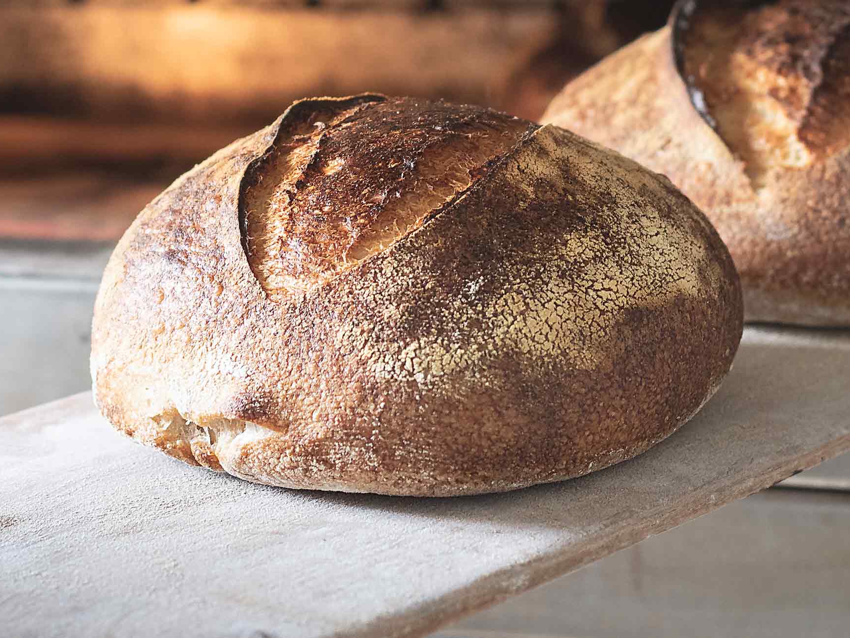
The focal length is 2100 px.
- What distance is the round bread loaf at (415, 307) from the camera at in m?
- about 0.776 m
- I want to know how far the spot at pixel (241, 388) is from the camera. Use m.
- about 0.785 m
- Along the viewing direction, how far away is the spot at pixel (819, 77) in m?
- about 1.037 m
